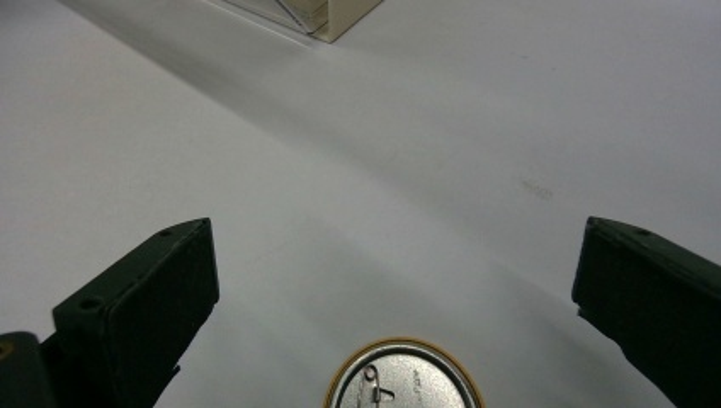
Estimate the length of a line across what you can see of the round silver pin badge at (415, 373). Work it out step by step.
Physical size ≈ 3.7 cm
Edges: (337, 373), (466, 373)
Apparent size = 466 - 337 = 129 px
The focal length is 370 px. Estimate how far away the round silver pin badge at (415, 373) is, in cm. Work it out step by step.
Depth = focal length × physical size / apparent size = 370 × 3.7 / 129 = 10.6 cm
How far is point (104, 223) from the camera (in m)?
0.15
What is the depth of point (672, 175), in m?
0.13
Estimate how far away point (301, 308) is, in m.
0.12
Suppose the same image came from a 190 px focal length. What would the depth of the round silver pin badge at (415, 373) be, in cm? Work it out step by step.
Depth = focal length × physical size / apparent size = 190 × 3.7 / 129 = 5.4 cm
